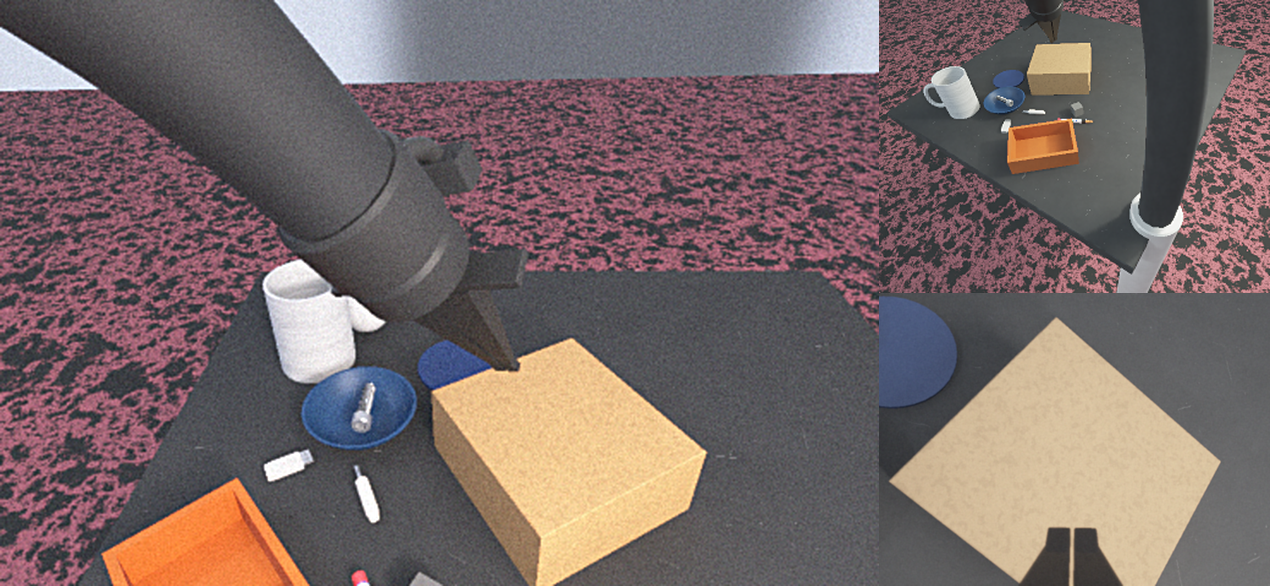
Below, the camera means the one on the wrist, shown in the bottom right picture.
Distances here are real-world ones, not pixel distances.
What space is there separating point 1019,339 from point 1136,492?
0.568ft

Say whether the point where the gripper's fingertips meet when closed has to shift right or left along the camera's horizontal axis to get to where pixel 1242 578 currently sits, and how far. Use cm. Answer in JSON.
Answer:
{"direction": "right", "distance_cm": 15.7}

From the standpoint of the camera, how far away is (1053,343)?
236 mm

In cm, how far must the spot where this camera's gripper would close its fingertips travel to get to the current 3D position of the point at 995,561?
8.0

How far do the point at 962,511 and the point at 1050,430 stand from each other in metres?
0.071

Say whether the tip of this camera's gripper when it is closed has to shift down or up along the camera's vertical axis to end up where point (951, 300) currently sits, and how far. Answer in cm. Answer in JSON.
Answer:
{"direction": "up", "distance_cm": 15.6}

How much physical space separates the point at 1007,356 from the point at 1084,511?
0.160 meters

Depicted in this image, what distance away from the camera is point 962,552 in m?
0.248

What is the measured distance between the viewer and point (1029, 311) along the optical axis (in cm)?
31.8

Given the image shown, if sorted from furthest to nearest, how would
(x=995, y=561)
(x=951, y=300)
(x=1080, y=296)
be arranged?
(x=1080, y=296)
(x=951, y=300)
(x=995, y=561)

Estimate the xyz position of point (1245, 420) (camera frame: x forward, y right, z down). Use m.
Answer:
(0.367, 0.184, -0.020)

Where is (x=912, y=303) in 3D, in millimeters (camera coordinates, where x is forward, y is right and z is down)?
(280, -133, -111)

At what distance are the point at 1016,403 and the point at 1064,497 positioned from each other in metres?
0.066

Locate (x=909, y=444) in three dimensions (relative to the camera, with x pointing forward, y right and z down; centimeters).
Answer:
(25.6, -12.3, 0.4)

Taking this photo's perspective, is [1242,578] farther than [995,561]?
Yes

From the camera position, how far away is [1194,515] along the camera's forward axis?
1.039 feet

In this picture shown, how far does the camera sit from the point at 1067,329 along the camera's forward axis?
243 mm

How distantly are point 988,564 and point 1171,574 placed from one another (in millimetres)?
155

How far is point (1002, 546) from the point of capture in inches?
7.57

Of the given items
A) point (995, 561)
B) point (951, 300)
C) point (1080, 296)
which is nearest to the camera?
point (995, 561)

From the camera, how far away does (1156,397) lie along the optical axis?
0.338m

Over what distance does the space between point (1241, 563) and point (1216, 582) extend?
0.113 ft

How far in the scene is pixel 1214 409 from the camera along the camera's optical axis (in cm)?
35.7

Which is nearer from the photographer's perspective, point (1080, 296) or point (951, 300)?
point (951, 300)

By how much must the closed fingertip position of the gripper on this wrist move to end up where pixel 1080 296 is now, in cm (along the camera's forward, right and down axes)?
(21.1, 0.7, -17.9)

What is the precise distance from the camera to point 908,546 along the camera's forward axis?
0.783ft
